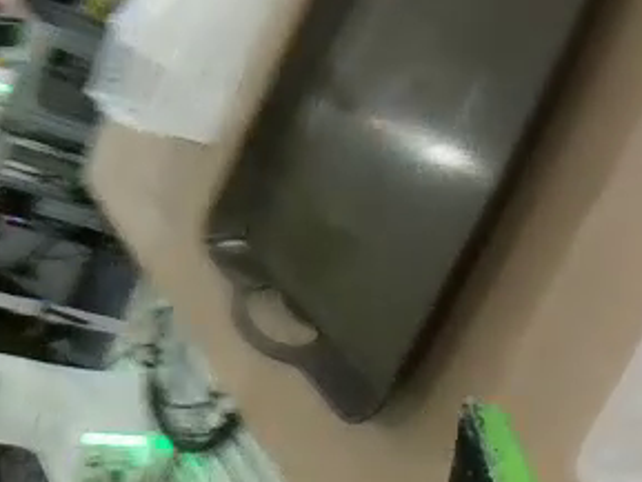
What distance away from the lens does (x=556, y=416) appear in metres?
0.377

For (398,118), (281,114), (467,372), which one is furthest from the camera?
(281,114)

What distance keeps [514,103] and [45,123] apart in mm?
2447

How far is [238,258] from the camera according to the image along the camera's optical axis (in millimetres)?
631

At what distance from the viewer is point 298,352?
1.708 ft

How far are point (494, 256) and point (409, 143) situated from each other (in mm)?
110

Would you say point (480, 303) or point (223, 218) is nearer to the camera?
point (480, 303)

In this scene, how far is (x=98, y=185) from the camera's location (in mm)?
995

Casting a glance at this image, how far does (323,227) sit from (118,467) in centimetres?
54.1

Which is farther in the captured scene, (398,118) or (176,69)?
(176,69)

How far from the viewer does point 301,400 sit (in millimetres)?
544

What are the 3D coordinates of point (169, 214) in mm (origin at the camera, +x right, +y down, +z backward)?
(-150, -27, -793)

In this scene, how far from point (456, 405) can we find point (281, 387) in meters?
0.170

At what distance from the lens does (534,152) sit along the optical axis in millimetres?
435

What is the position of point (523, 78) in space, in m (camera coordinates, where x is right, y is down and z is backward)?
(0.117, -0.092, -0.449)

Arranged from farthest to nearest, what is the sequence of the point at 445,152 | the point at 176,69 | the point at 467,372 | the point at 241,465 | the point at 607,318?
the point at 241,465 > the point at 176,69 > the point at 445,152 > the point at 467,372 > the point at 607,318

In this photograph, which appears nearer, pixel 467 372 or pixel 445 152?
pixel 467 372

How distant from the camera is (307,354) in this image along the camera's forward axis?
51.8 centimetres

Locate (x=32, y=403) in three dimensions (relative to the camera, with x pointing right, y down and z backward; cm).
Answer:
(-34.5, 19.7, -91.5)

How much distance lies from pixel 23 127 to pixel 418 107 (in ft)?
7.533

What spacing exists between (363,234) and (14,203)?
7.410ft

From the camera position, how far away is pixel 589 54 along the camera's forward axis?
1.369 ft

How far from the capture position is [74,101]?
3012 mm
